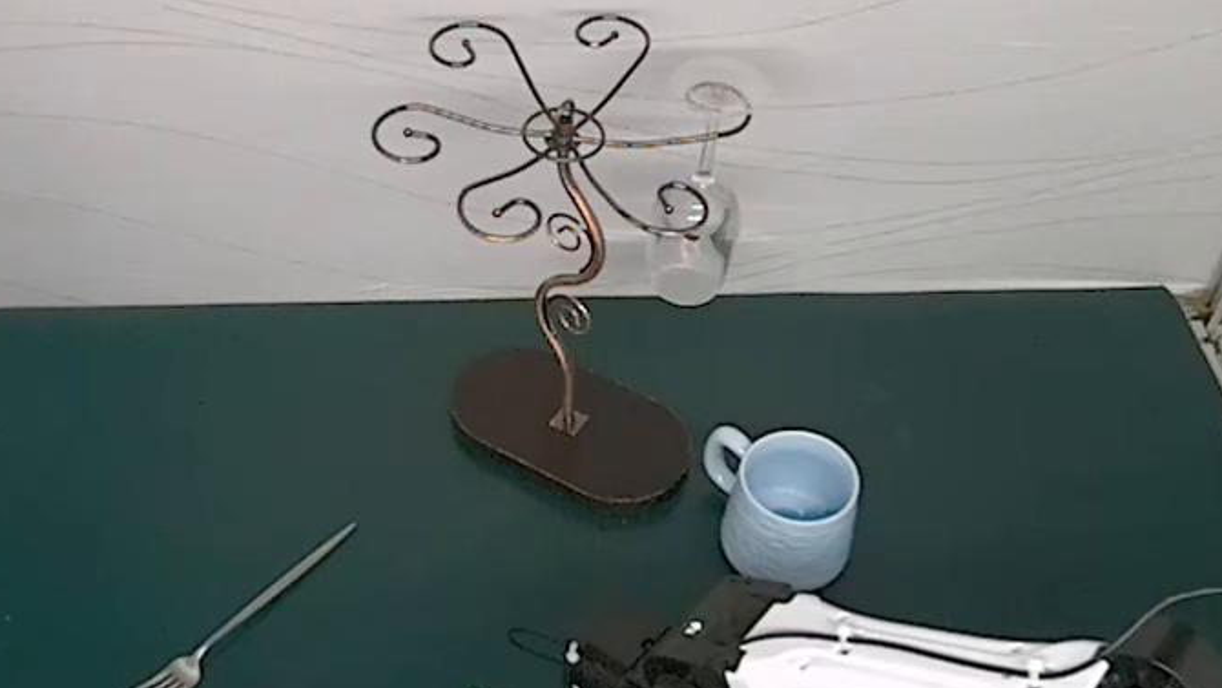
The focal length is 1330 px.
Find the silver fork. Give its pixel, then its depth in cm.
(172, 687), 97.5 cm
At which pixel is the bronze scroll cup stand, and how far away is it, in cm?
(548, 426), 113.1 cm
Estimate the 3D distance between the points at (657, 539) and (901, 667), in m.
0.49
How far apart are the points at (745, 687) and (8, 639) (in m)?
0.63
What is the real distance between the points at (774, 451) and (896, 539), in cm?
12.9
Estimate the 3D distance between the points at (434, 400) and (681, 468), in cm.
22.2
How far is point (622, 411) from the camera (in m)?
1.15
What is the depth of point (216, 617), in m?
1.01
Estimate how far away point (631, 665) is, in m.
0.75
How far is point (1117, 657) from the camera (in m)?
0.54
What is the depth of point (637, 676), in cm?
74.5
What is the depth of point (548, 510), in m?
1.12
